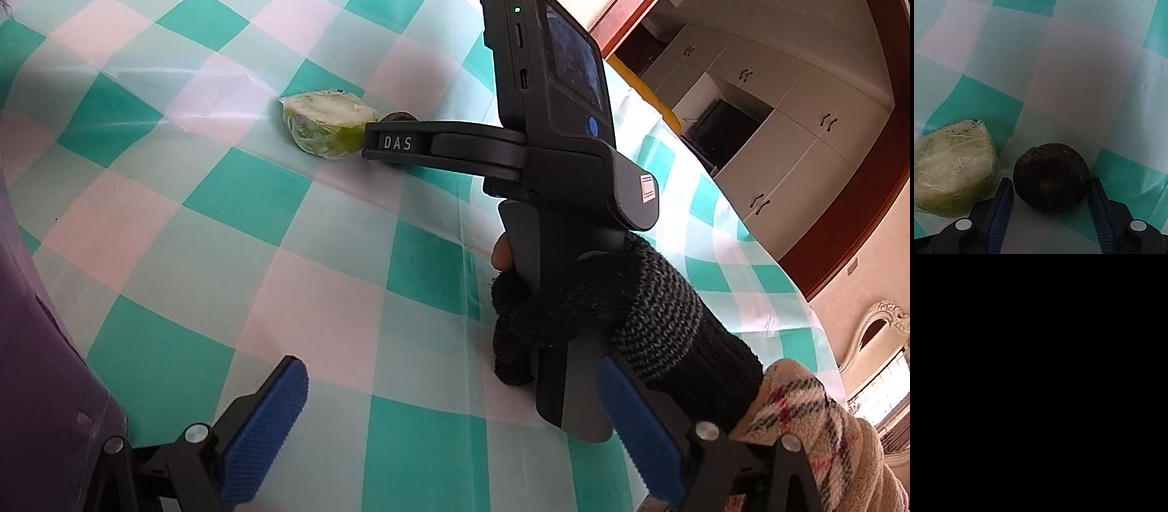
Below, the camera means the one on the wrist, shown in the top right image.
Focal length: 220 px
The dark round fruit @ x=1051, y=177 lies at roughly 0.107m from the camera.
From the image, the width of the dark round fruit @ x=1051, y=177 is estimated at 0.038m.
